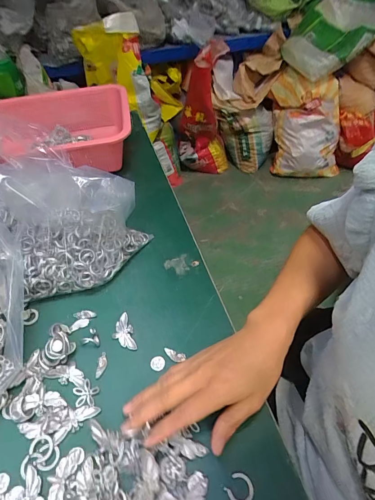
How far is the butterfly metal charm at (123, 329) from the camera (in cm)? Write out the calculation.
Edge pixels: (124, 312), (133, 351)
Physical span: about 4.7 cm
Span in pixels = sqrt((133 - 124)^2 + (351 - 312)^2) = 40 px
Focal length: about 320 px
Depth = focal length * physical span / span in pixels = 320 * 4.7 / 40 = 37.6 cm
